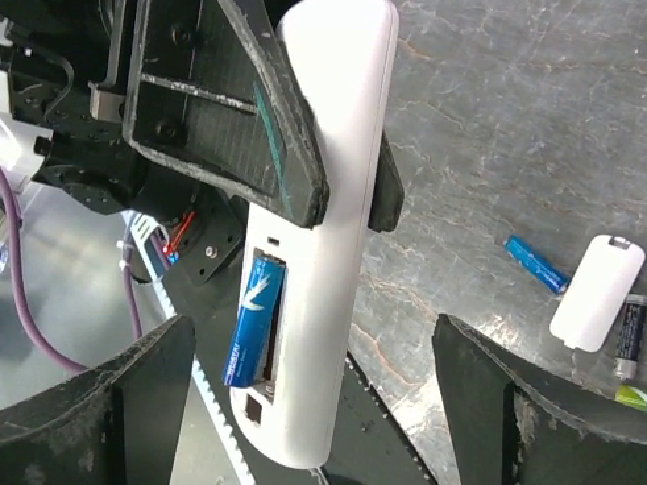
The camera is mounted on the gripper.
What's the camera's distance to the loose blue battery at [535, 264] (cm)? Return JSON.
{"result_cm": 29.0}
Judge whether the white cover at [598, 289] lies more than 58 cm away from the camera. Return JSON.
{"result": false}
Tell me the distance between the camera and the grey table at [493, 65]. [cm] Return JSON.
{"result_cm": 35.0}
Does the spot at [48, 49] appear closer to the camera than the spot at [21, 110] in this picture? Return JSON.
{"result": true}
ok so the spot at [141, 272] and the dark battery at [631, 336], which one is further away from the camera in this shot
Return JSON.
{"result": "spot at [141, 272]"}
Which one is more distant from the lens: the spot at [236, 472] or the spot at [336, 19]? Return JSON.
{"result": "spot at [236, 472]"}
